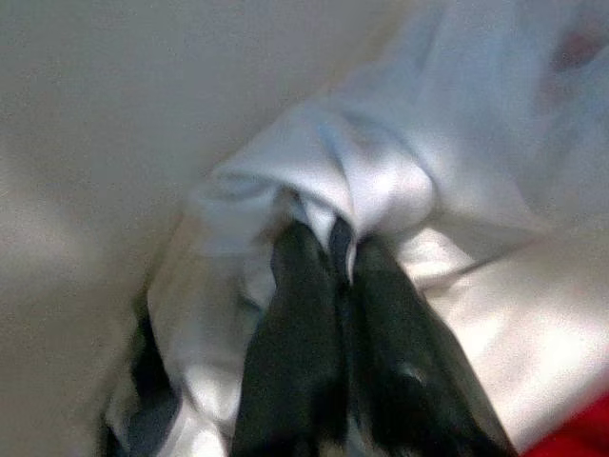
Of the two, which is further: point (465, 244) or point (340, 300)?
point (465, 244)

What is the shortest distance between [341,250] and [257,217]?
0.025m

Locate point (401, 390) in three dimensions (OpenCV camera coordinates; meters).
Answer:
(0.015, 0.025, 0.058)

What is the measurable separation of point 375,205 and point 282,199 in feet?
0.066

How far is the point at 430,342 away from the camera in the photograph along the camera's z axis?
0.198 ft

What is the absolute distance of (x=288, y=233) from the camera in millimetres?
79

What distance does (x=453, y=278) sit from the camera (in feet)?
0.330

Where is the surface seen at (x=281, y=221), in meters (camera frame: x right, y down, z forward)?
(-0.005, -0.001, 0.086)

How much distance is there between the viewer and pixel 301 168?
0.082 meters

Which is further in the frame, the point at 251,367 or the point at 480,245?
the point at 480,245

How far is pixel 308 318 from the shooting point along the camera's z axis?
0.062 metres

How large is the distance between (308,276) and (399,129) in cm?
4.6

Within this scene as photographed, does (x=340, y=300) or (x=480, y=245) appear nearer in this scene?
(x=340, y=300)

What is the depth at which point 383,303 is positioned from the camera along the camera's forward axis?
6.5cm

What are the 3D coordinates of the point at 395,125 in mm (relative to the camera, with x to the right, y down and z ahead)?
(22, -24, 93)

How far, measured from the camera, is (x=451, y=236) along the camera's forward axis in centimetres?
9.7

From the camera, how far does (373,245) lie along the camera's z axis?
74 mm

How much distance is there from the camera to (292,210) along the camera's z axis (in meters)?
0.083

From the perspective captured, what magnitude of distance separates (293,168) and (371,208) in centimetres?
1.8

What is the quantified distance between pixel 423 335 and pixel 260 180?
48 mm
